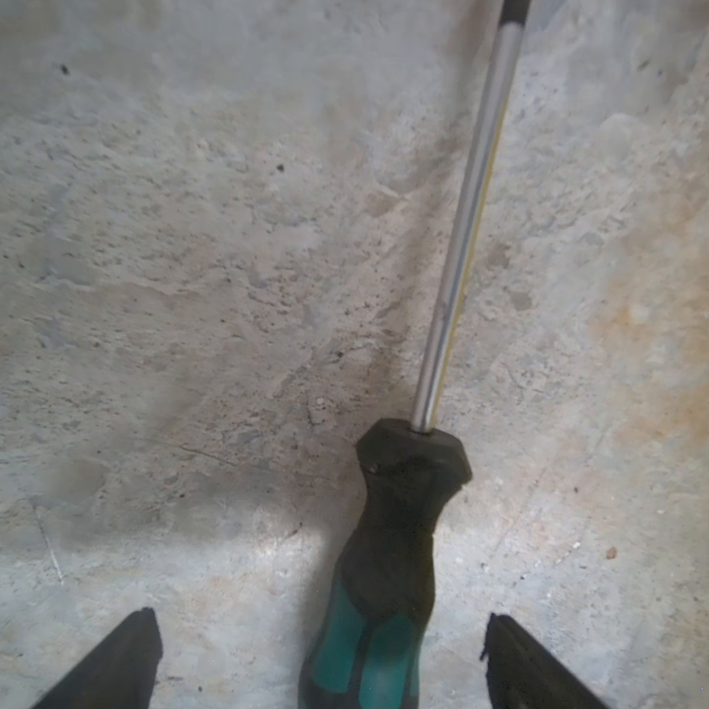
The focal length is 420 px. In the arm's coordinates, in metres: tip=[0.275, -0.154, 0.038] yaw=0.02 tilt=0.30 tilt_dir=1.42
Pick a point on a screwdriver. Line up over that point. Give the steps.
Screwdriver: at (384, 610)
Where the gripper would land: (320, 541)
Gap right in the picture ~ 0.015 m
Gap up in the picture ~ -0.005 m
Picture right, in the arm's axes = (cos(yaw), sin(yaw)) = (cos(0.02), sin(0.02)) = (1.000, 0.020)
Picture up, in the arm's axes = (-sin(yaw), cos(yaw)) = (-0.020, 1.000)
Move = gap right * picture right + gap up * picture up = 0.015 * (1.000, 0.020) + (-0.005) * (-0.020, 1.000) = (0.015, -0.005) m
Goal = tip + move = (0.275, -0.154) + (0.015, -0.005) = (0.290, -0.159) m
Distance to move = sqrt(0.015**2 + (-0.005)**2) = 0.016 m
Lined up before moving (within 0.02 m)? 0.016 < 0.02, so yes
